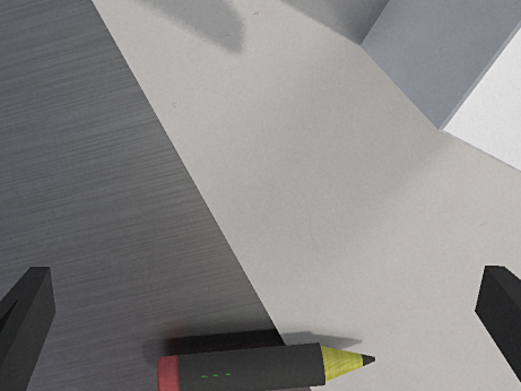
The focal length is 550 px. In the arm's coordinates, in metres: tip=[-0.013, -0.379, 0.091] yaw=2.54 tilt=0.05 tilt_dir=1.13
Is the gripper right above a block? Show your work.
Block: at (492, 43)
Going straight down, the gripper lands at: (239, 100)
Error right in the picture ≈ 0.048 m
Error up in the picture ≈ 0.038 m
Picture right, in the arm's axes = (cos(yaw), sin(yaw)) = (cos(2.54), sin(2.54)) = (-0.824, 0.566)
Picture up, in the arm's axes = (-sin(yaw), cos(yaw)) = (-0.566, -0.824)
Move = error right × picture right + error up × picture up = 0.048 × (-0.824, 0.566) + 0.038 × (-0.566, -0.824) = (-0.061, -0.004) m
New position = tip + move = (-0.013, -0.379) + (-0.061, -0.004) = (-0.074, -0.383) m
Length of the move = √((-0.061)² + (-0.004)²) = 0.061 m
Lined up (within 0.02 m)? 0.061 ≥ 0.02, so no
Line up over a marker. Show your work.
Marker: at (253, 370)
Going straight down, the gripper lands at: (239, 100)
Error right in the picture ≈ 0.007 m
Error up in the picture ≈ -0.111 m
Picture right, in the arm's axes = (cos(yaw), sin(yaw)) = (cos(2.54), sin(2.54)) = (-0.824, 0.566)
Picture up, in the arm's axes = (-sin(yaw), cos(yaw)) = (-0.566, -0.824)
Move = error right × picture right + error up × picture up = 0.007 × (-0.824, 0.566) + (-0.111) × (-0.566, -0.824) = (0.057, 0.095) m
New position = tip + move = (-0.013, -0.379) + (0.057, 0.095) = (0.044, -0.284) m
Length of the move = √(0.057² + 0.095²) = 0.111 m
Lined up already (within 0.02 m)? 0.111 ≥ 0.02, so no
